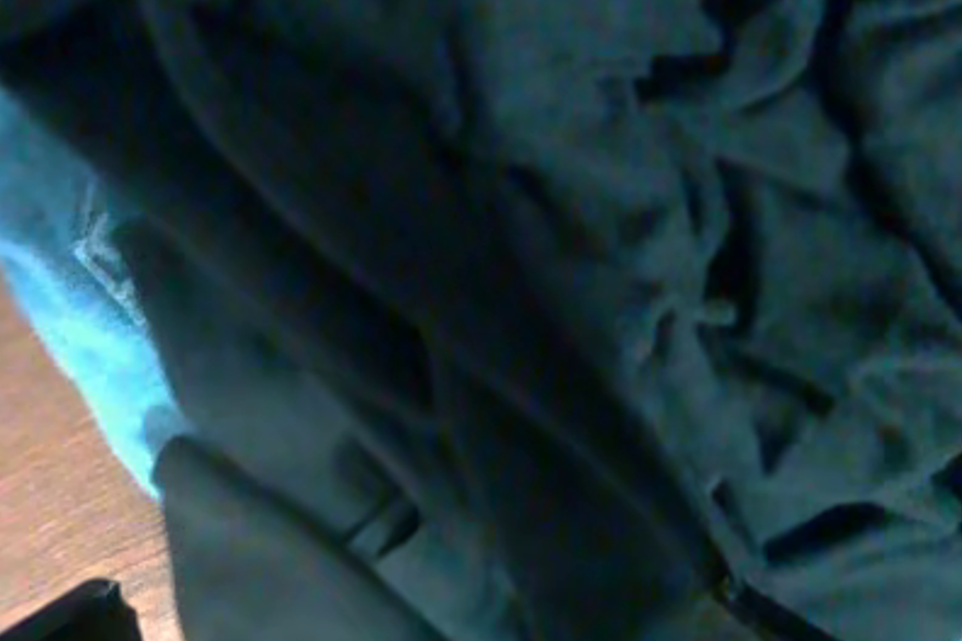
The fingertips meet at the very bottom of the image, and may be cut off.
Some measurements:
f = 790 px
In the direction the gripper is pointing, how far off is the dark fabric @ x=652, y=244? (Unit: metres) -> 0.049 metres ahead.
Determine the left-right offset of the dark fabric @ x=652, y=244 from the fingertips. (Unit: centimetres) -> Around 3.8 centimetres to the right.
